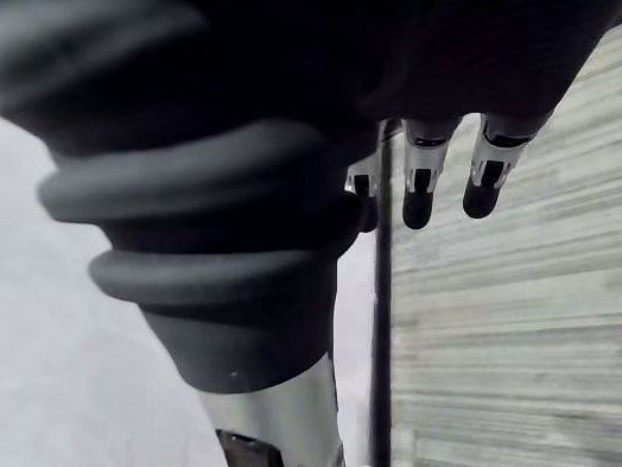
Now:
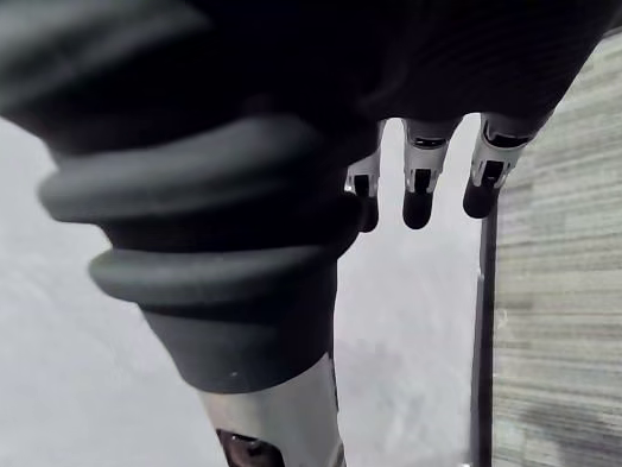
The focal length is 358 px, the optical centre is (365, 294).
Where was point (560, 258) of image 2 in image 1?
[437, 281]
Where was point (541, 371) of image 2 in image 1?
[425, 378]
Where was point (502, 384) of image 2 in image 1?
[397, 392]
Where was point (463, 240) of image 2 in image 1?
[353, 271]
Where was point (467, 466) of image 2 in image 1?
out of view
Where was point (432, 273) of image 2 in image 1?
hidden
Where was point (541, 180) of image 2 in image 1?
hidden
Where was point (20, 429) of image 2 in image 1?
out of view
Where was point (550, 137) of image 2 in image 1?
hidden
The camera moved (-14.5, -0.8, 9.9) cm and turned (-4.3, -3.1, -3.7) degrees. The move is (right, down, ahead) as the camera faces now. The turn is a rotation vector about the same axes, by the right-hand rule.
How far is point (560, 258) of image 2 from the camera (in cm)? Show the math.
In image 1: (437, 281)
Lens distortion: small
With the camera's turn undone = (437, 281) rotated by (4.3, 3.1, 3.7) degrees = (459, 259)
Disparity in x = 459 - 560 = -101 px
Pixels from centre = 459 - 365 = 94 px
Depth = (focal length * move right - pixels from centre * move ahead) / disparity = (358 * (-14.5) - 94 * 9.9) / (-101) = (-5191 - 930.6) / (-101) = -6121.6 / (-101) = 60.6 cm
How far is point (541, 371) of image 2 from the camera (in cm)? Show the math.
In image 1: (425, 378)
Lens distortion: small
With the camera's turn undone = (425, 378) rotated by (4.3, 3.1, 3.7) degrees = (439, 355)
Disparity in x = 439 - 541 = -102 px
Pixels from centre = 439 - 365 = 74 px
Depth = (focal length * move right - pixels from centre * move ahead) / disparity = (358 * (-14.5) - 74 * 9.9) / (-102) = (-5191 - 732.6) / (-102) = -5923.6 / (-102) = 58.1 cm
